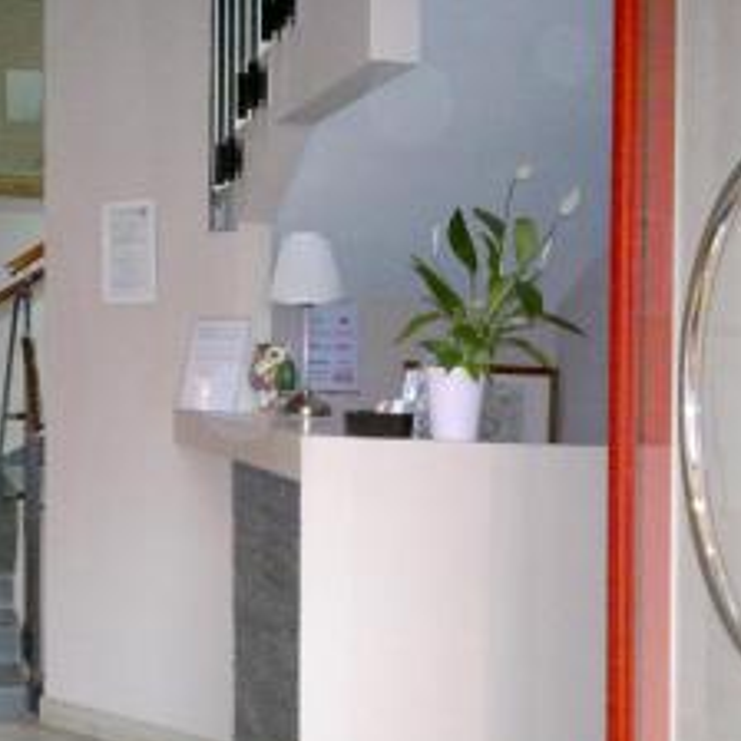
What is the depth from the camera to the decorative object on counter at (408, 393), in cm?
323.4
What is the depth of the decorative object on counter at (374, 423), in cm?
332.0
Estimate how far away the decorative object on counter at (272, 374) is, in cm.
411.5
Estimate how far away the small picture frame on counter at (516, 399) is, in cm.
514.1
